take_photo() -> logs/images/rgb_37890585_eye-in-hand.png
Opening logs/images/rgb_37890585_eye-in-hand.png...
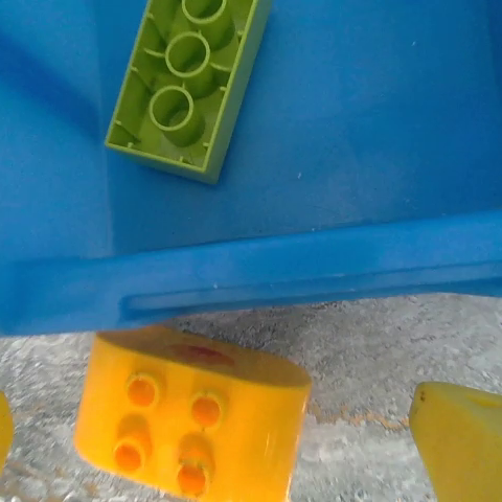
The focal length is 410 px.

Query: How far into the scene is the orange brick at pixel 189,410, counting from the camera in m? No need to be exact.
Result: 0.09
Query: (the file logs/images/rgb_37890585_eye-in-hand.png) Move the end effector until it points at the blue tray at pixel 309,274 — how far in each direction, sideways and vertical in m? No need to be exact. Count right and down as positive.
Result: (0.02, -0.03)
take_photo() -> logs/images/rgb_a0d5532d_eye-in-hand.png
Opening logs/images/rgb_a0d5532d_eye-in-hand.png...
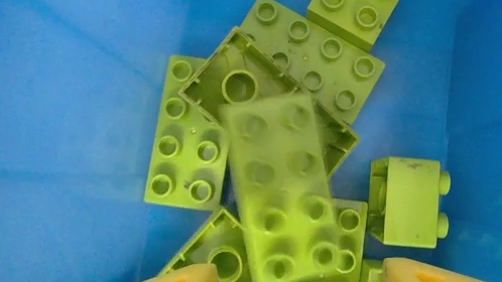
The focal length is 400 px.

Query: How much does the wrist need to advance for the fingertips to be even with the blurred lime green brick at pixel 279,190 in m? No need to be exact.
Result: 0.04
